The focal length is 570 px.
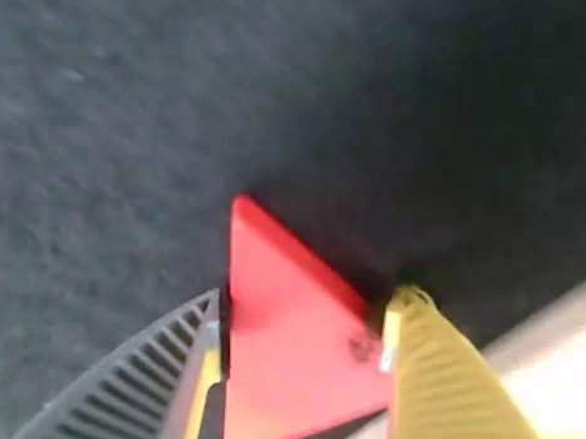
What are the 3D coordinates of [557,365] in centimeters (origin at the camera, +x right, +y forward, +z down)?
(5.5, 12.5, 3.1)

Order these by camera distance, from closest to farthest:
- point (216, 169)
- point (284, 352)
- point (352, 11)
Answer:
point (352, 11), point (216, 169), point (284, 352)

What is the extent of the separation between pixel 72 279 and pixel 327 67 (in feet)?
0.253

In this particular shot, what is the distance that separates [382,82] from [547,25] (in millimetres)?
23

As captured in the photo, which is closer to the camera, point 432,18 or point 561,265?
point 432,18

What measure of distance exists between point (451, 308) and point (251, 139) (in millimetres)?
59

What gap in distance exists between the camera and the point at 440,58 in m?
0.085

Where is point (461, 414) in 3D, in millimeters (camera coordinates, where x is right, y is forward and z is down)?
(26, 91, 30)

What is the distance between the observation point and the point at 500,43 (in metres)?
0.083

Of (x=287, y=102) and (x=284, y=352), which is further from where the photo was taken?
(x=284, y=352)

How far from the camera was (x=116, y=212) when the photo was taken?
0.368 feet

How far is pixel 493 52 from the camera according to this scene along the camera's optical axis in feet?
0.277

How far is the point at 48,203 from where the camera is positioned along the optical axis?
0.112 metres

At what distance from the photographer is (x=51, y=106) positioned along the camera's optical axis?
0.095 m

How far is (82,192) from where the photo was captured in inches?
4.29

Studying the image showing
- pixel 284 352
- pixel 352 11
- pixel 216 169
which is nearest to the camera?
pixel 352 11

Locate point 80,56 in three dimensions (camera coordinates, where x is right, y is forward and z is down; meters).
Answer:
(-0.033, 0.088, -0.026)

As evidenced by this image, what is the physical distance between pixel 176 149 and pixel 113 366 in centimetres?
3.9

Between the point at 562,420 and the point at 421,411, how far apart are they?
0.069 m

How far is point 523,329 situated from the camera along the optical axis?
12.7cm

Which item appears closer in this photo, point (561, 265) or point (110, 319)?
point (561, 265)

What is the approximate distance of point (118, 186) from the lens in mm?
107
